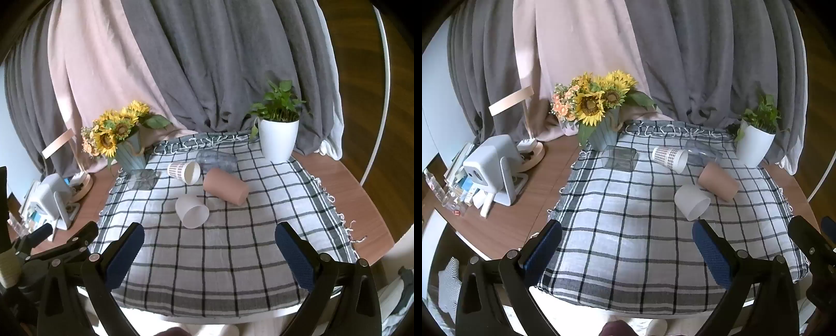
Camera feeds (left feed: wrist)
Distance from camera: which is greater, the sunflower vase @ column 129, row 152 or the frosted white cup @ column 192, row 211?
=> sunflower vase
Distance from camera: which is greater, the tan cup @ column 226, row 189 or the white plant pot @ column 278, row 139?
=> white plant pot
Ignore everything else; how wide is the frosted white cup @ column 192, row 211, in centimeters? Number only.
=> 8.4
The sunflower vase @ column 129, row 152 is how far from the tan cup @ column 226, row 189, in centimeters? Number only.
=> 37.5
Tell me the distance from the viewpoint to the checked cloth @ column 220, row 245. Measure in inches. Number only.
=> 12.6
